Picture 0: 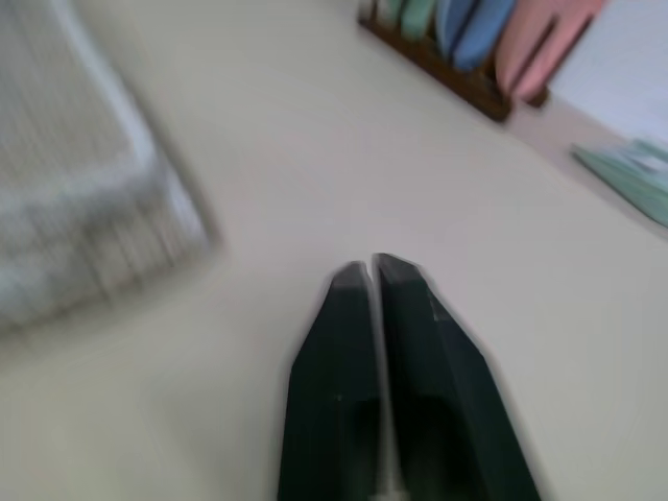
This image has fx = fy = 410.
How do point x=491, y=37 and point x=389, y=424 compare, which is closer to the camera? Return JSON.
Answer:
{"result": "point x=389, y=424"}
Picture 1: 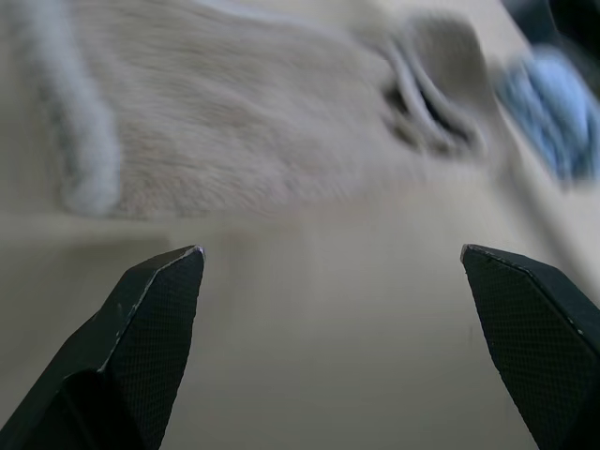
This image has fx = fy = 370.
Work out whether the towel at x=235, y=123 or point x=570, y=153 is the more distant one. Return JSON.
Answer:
{"result": "point x=570, y=153"}
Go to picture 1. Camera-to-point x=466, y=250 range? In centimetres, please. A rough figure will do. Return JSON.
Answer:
{"result_cm": 10}
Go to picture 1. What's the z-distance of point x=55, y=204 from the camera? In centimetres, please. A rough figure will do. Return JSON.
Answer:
{"result_cm": 10}
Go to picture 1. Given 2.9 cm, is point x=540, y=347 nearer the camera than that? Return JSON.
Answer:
{"result": false}
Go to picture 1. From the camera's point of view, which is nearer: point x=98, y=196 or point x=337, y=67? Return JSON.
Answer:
{"result": "point x=98, y=196"}
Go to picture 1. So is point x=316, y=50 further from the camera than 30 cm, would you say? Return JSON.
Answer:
{"result": false}
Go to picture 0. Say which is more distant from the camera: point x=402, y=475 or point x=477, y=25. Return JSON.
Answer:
{"result": "point x=477, y=25"}
